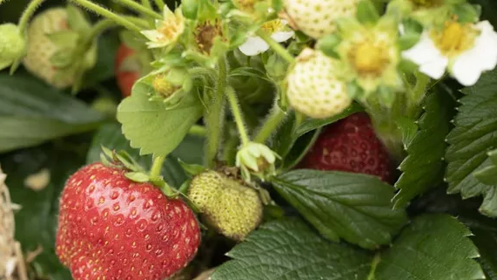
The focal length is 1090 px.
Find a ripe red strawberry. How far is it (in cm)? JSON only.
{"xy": [122, 231], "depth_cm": 28.1}
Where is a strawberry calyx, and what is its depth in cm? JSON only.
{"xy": [136, 170], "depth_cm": 28.6}
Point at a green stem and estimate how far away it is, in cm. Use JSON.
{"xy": [216, 114], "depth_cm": 28.5}
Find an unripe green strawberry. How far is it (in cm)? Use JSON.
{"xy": [46, 47], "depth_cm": 33.6}
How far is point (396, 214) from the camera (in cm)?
29.8
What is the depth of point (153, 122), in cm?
28.0
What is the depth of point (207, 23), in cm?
26.0
